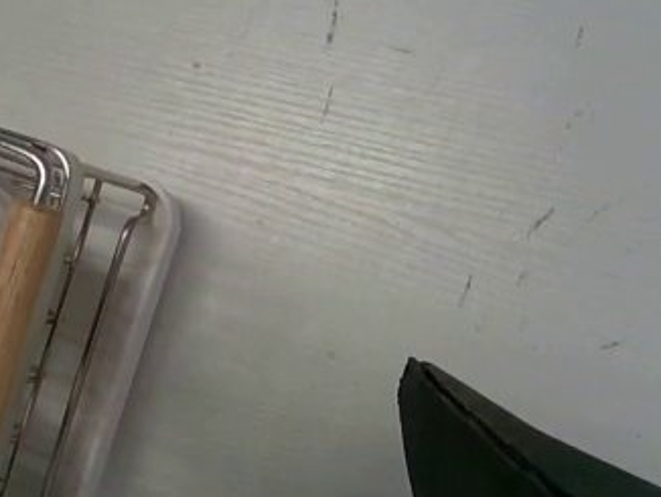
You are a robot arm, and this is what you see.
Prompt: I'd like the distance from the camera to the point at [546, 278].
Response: about 35.7 centimetres

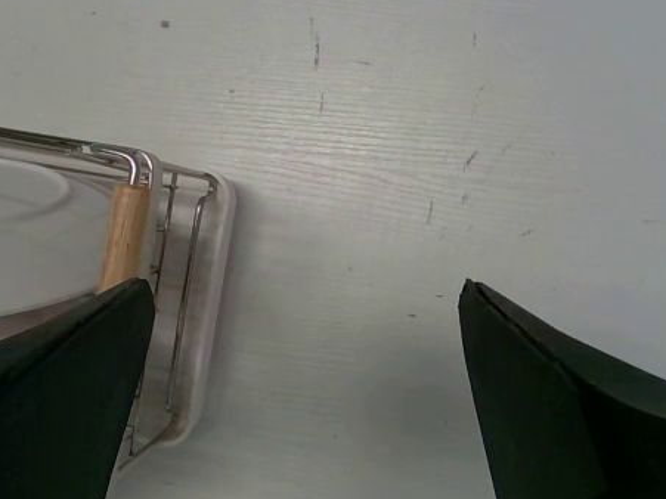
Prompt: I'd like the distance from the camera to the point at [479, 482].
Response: about 38.6 centimetres

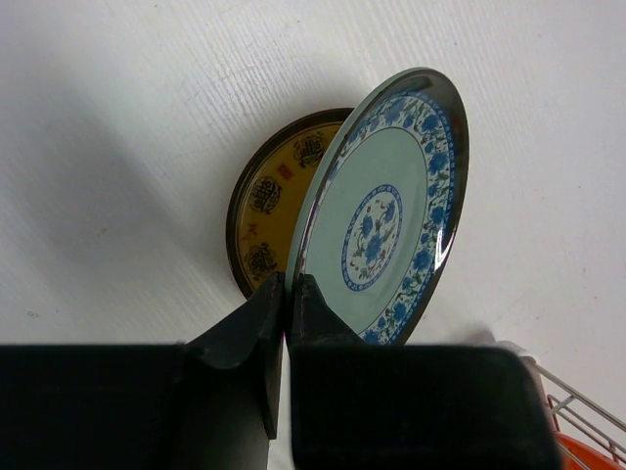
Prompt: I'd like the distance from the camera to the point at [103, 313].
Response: about 23.1 centimetres

